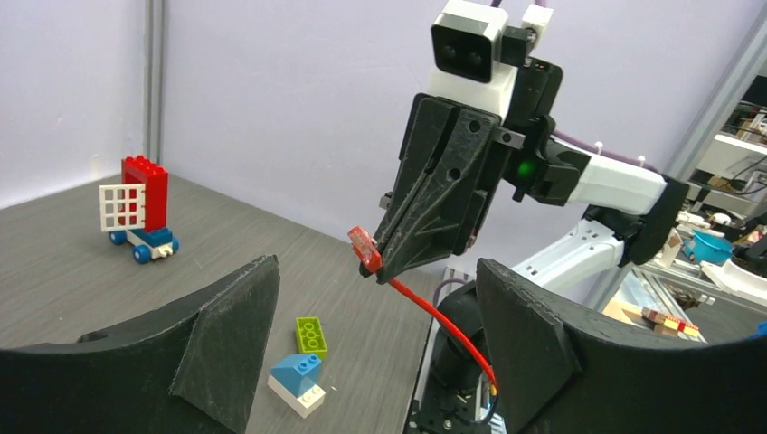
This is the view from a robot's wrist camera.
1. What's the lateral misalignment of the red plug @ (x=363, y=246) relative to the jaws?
left: 0.008 m
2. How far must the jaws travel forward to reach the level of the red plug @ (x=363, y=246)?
0.038 m
